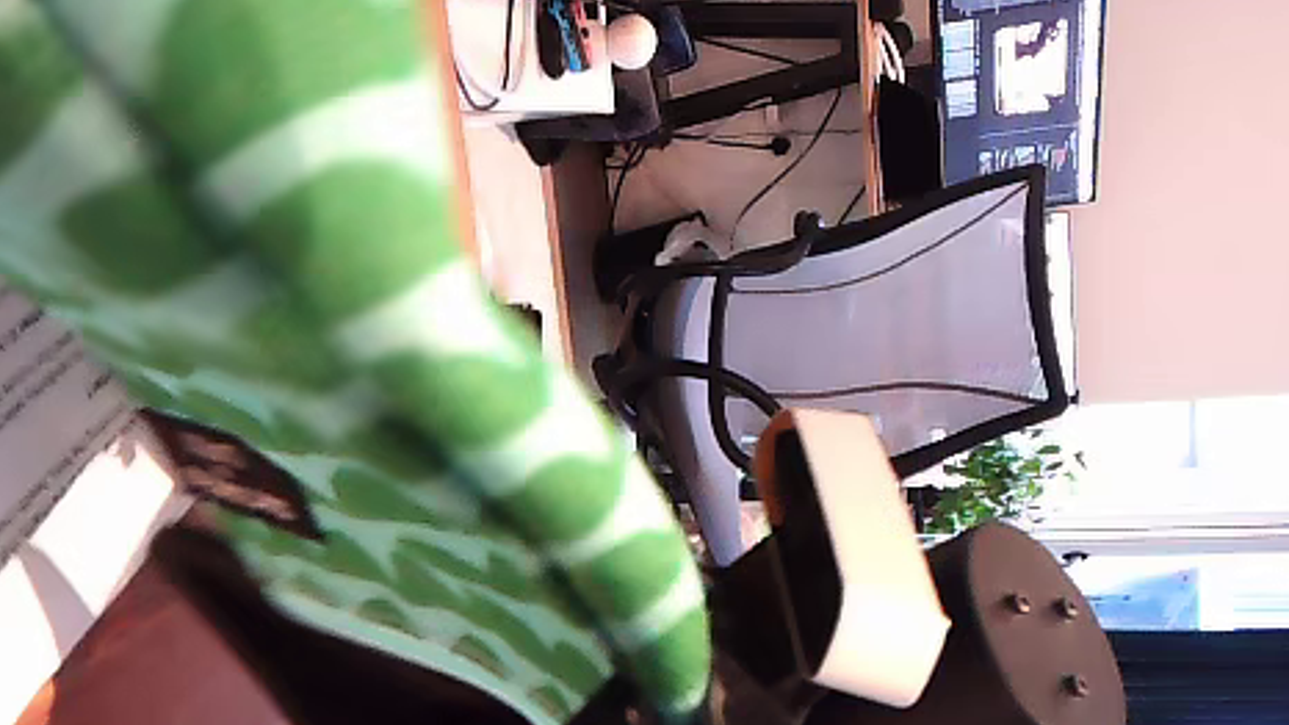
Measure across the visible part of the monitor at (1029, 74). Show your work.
True size ≈ 36.1 cm
Endpoints: (941, 74), (1099, 74)
Apparent size = 1099 - 941 = 158 px
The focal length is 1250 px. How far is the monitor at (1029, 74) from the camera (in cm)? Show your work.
Depth = focal length · true size / apparent size = 1250 · 36.1 / 158 = 285.6 cm
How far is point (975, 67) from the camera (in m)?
2.974
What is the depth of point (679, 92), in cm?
311.4
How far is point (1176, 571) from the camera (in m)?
4.002
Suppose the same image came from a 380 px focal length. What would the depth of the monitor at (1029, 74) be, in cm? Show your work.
Depth = focal length · true size / apparent size = 380 · 36.1 / 158 = 86.8 cm
